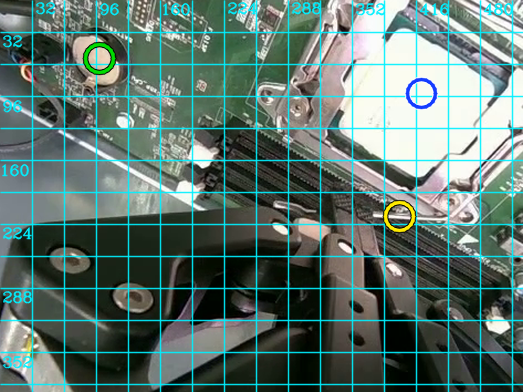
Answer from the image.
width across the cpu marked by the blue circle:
4.4 centimeters
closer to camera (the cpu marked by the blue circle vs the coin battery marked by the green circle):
The cpu
